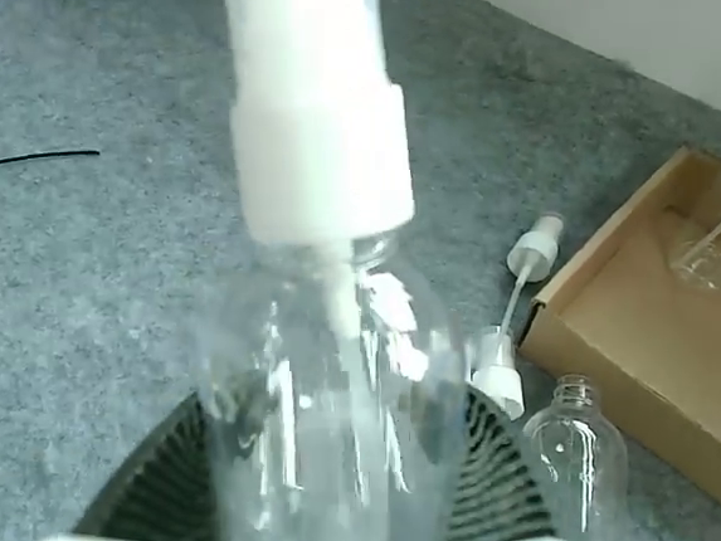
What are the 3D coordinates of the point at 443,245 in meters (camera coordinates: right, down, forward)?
(0.047, -0.014, 0.323)

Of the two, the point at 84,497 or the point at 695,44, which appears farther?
the point at 695,44

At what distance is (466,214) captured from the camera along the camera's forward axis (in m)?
0.339

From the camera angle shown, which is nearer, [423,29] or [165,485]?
[165,485]

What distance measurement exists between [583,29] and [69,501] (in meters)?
0.463

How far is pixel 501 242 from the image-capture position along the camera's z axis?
0.326 meters

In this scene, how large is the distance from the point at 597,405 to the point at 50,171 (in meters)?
0.340

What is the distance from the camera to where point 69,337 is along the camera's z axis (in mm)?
284

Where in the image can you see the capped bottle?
(325, 385)

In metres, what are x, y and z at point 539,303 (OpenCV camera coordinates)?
(0.079, 0.015, 0.251)

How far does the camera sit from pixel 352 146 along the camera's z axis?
8.6 cm

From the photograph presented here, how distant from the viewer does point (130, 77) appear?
42.4 centimetres

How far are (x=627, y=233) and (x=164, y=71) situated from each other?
1.123 feet

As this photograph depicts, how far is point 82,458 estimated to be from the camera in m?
0.248

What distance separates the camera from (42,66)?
43.3 cm

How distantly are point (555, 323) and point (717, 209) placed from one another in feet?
0.490

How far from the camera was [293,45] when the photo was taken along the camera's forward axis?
82 millimetres

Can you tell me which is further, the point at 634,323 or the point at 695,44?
the point at 695,44
